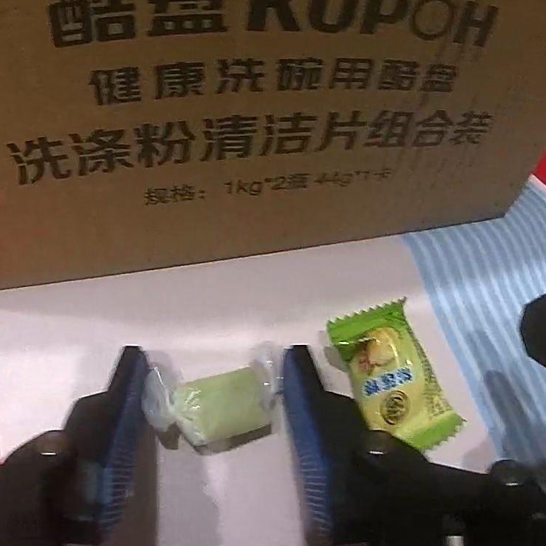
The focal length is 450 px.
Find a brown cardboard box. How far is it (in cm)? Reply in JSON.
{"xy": [91, 9], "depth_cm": 7.2}
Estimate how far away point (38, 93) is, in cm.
8.3
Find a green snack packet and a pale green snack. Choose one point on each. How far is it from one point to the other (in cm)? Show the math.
Green snack packet: at (401, 400), depth ≈ 10.9 cm
Pale green snack: at (217, 406), depth ≈ 10.8 cm
Gap in the image plane ≈ 4.9 cm
Depth gap = 10.9 - 10.8 = 0.1 cm
Distance = sqrt(gap in the image plane^2 + depth gap^2) = sqrt(4.9^2 + 0.1^2) = 4.9 cm
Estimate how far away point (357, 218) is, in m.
0.140
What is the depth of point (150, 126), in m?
0.096
